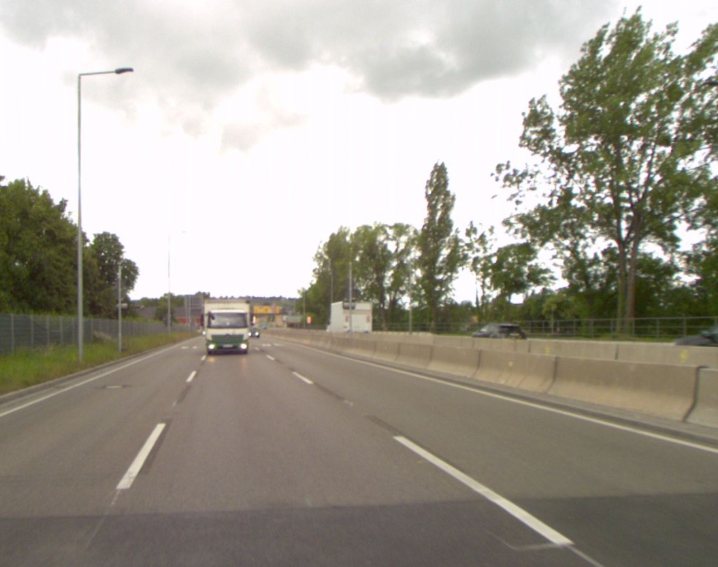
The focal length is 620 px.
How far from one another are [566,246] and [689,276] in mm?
9101

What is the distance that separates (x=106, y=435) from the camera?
9068 mm

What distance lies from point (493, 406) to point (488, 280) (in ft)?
190

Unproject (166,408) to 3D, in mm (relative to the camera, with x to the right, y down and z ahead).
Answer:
(-3978, 2547, 11940)

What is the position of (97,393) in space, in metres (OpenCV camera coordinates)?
(-6.70, 2.80, 14.62)

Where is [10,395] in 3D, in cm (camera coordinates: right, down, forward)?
(-816, 260, 1298)

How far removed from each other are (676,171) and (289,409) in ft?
120

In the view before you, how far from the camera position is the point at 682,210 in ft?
146

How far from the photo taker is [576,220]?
49.5 meters

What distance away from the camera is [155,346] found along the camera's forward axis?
4141 centimetres

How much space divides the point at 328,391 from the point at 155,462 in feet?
19.5

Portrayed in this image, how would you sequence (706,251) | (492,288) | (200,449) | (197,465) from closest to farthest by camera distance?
(197,465), (200,449), (706,251), (492,288)

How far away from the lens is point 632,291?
45429 millimetres

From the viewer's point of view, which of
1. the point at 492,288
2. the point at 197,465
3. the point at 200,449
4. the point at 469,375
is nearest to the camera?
the point at 197,465

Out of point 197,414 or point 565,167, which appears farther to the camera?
point 565,167

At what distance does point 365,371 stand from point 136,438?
936 centimetres

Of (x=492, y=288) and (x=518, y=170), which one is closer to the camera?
(x=518, y=170)

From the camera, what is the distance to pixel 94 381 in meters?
18.0

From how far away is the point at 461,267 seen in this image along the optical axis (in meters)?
76.5

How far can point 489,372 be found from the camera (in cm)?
1517

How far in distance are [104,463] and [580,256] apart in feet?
150

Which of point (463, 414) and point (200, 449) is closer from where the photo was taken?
point (200, 449)

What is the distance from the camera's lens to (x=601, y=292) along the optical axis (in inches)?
1926
